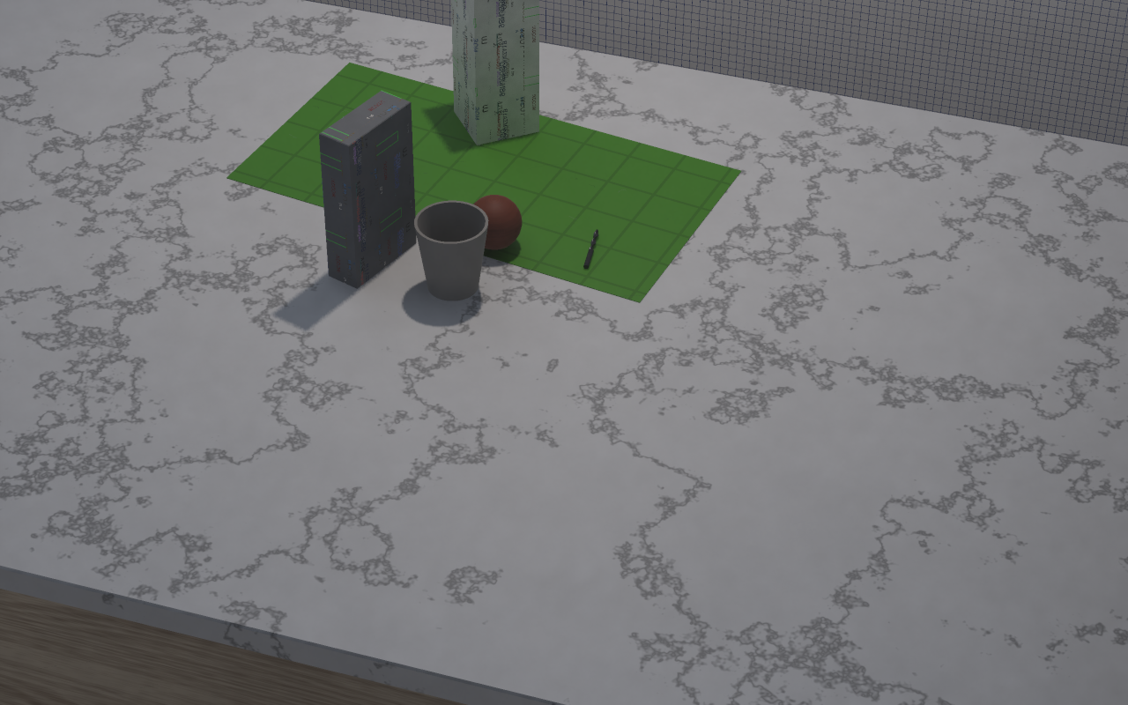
1. How much distance separates the camera from the point at (337,256)?
[1] 2.42 m
[2] 1.40 m
1
2. How much distance separates the camera from the point at (751,455)?
[1] 4.55 m
[2] 2.23 m
2
3. How much distance separates the camera from the point at (368,260)?
[1] 2.42 m
[2] 4.51 m
[3] 15.62 m
[4] 8.39 m
1
4. How much distance separates the camera from the box near (368,188)?
[1] 11.02 m
[2] 23.75 m
[3] 5.11 m
[4] 2.37 m
4
5. How much distance separates the camera from the ball near (500,220)?
[1] 12.55 m
[2] 7.27 m
[3] 2.44 m
[4] 4.21 m
3
